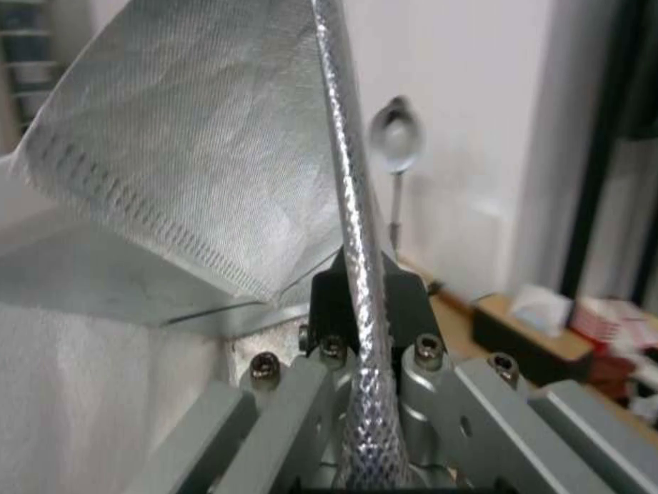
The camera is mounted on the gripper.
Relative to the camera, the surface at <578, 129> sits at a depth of 82.7 centimetres.
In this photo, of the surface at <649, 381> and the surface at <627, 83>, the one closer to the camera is the surface at <627, 83>.
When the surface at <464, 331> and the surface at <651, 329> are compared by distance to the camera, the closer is the surface at <464, 331>.
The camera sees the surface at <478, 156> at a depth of 86.3 centimetres.
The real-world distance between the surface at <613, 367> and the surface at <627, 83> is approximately 58.1 centimetres.
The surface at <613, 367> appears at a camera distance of 95.5 centimetres.
